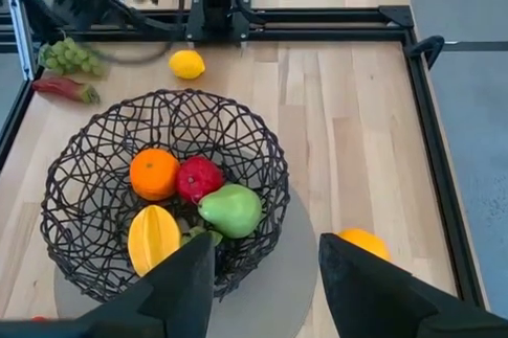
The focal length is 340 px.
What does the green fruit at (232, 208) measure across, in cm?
7.2 cm
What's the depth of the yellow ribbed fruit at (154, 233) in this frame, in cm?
44.3 cm
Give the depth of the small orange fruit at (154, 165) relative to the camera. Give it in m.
0.491 m
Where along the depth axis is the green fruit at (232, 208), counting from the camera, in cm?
43.5 cm
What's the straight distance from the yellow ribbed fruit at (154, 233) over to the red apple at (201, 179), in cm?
9.8 cm
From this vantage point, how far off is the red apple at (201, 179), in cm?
47.6 cm
